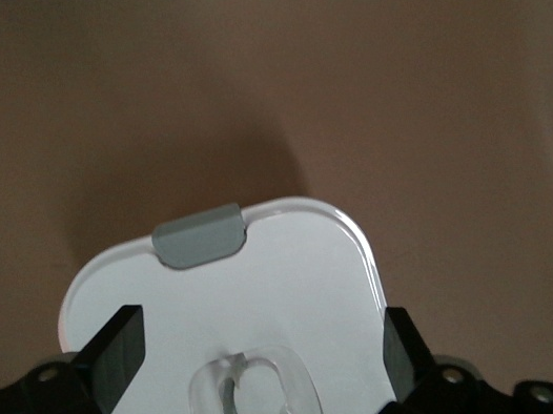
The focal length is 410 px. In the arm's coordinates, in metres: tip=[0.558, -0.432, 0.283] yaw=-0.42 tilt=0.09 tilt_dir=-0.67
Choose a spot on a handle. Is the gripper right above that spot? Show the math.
Handle: pixel (254, 391)
Spot straight below the gripper: (259, 241)
Offset right in the image ~ -0.006 m
Offset up in the image ~ -0.120 m
Image right, in the arm's axes = (cos(yaw), sin(yaw)) = (cos(-0.42), sin(-0.42)) = (0.913, -0.408)
Image up, in the arm's axes = (-sin(yaw), cos(yaw)) = (0.408, 0.913)
Move = offset right * image right + offset up * image up = -0.006 * (0.913, -0.408) + (-0.120) * (0.408, 0.913) = (-0.054, -0.107) m
Goal = tip + move = (0.558, -0.432) + (-0.054, -0.107) = (0.504, -0.539) m
Distance to move = sqrt((-0.054)**2 + (-0.107)**2) = 0.120 m
Lined up (within 0.02 m)? 0.120 >= 0.02, so no
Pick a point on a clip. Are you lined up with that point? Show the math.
Clip: pixel (198, 236)
Spot straight below the gripper: (259, 241)
Offset right in the image ~ -0.042 m
Offset up in the image ~ 0.005 m
Image right, in the arm's axes = (cos(yaw), sin(yaw)) = (cos(-0.42), sin(-0.42)) = (0.913, -0.408)
Image up, in the arm's axes = (-sin(yaw), cos(yaw)) = (0.408, 0.913)
Move = offset right * image right + offset up * image up = -0.042 * (0.913, -0.408) + 0.005 * (0.408, 0.913) = (-0.036, 0.022) m
Goal = tip + move = (0.558, -0.432) + (-0.036, 0.022) = (0.522, -0.410) m
Distance to move = sqrt((-0.036)**2 + 0.022**2) = 0.042 m
Lined up (within 0.02 m)? 0.042 >= 0.02, so no
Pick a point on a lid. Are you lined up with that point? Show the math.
Lid: pixel (286, 276)
Spot straight below the gripper: (259, 241)
Offset right in the image ~ 0.020 m
Offset up in the image ~ -0.027 m
Image right, in the arm's axes = (cos(yaw), sin(yaw)) = (cos(-0.42), sin(-0.42)) = (0.913, -0.408)
Image up, in the arm's axes = (-sin(yaw), cos(yaw)) = (0.408, 0.913)
Move = offset right * image right + offset up * image up = 0.020 * (0.913, -0.408) + (-0.027) * (0.408, 0.913) = (0.007, -0.033) m
Goal = tip + move = (0.558, -0.432) + (0.007, -0.033) = (0.565, -0.465) m
Distance to move = sqrt(0.007**2 + (-0.033)**2) = 0.034 m
Lined up (within 0.02 m)? 0.034 >= 0.02, so no
